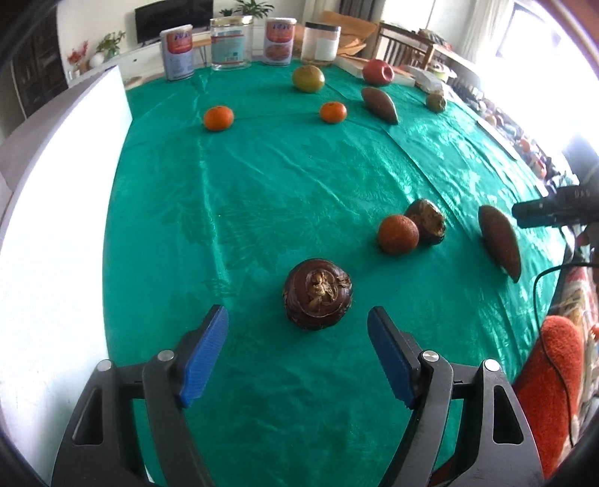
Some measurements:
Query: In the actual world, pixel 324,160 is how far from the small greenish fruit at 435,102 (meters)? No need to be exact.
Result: 0.38 meters
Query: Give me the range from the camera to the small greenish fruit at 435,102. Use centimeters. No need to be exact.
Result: 36 centimeters
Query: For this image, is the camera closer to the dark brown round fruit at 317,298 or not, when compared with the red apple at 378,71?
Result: Yes
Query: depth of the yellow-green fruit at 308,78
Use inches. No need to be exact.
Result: 11 inches
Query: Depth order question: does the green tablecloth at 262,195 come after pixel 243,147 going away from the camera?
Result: No
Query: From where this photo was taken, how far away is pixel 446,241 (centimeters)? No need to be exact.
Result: 19 centimeters
